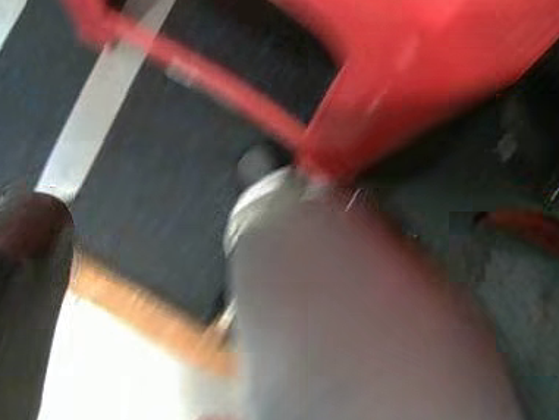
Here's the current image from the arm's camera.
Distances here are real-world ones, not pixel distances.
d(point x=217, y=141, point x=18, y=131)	219 mm.
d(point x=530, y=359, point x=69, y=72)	609 mm.
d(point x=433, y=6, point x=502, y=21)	26 mm.
